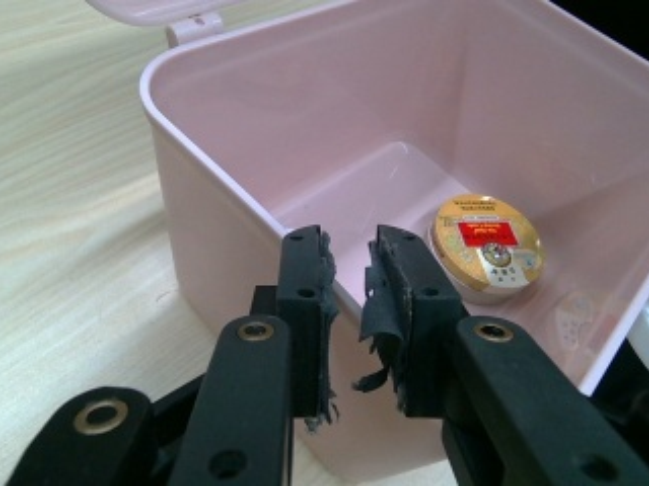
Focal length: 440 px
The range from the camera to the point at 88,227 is 24.5 centimetres.
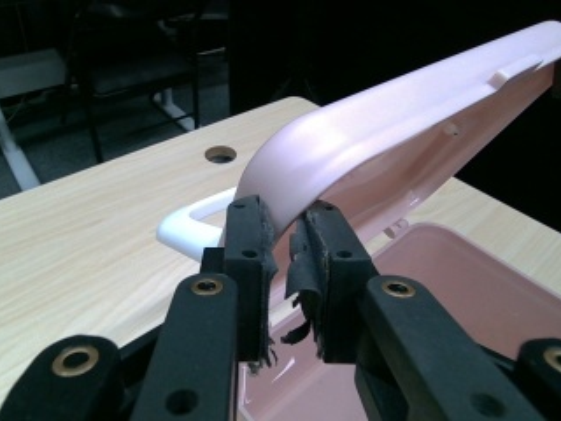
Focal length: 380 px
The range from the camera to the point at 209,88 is 217.1 centimetres.
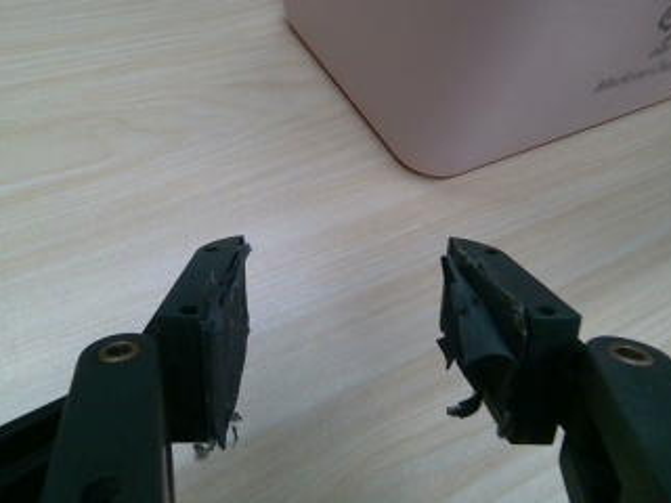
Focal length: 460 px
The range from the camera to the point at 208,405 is 7.5 centimetres.
